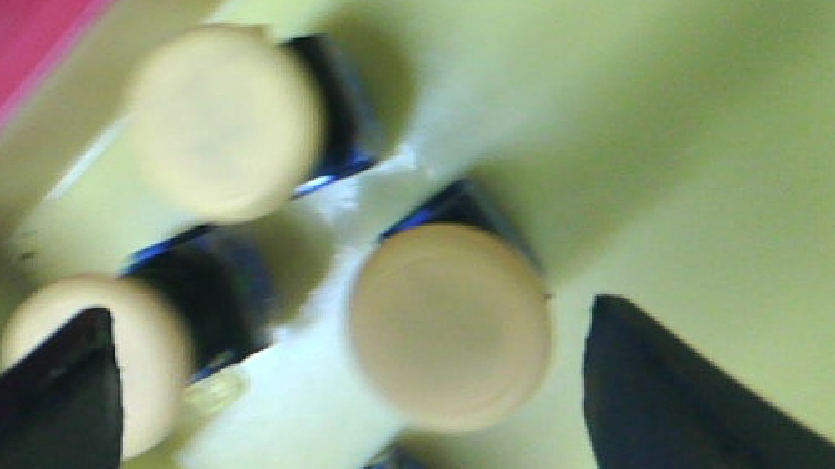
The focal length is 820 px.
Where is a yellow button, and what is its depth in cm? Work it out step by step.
Position in the image: (448, 328)
Endpoints: (376, 250), (526, 399)
Size in pixels = sqrt((526 - 376)^2 + (399 - 250)^2) = 211 px
True size: about 4.0 cm
Depth = focal length * true size / size in pixels = 820 * 4.0 / 211 = 15.5 cm
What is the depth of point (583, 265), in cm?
21.6
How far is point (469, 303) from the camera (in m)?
0.157
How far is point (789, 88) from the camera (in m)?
0.204
